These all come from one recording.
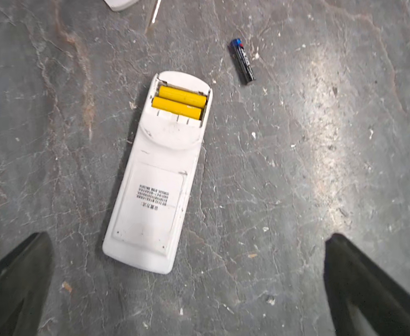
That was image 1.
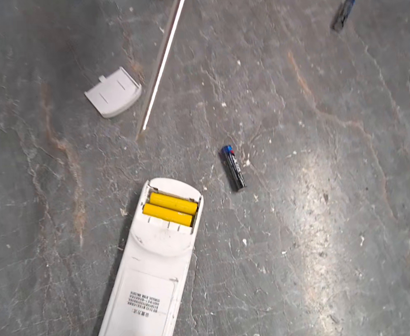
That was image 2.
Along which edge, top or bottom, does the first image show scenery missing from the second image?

bottom

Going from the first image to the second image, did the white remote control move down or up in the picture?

down

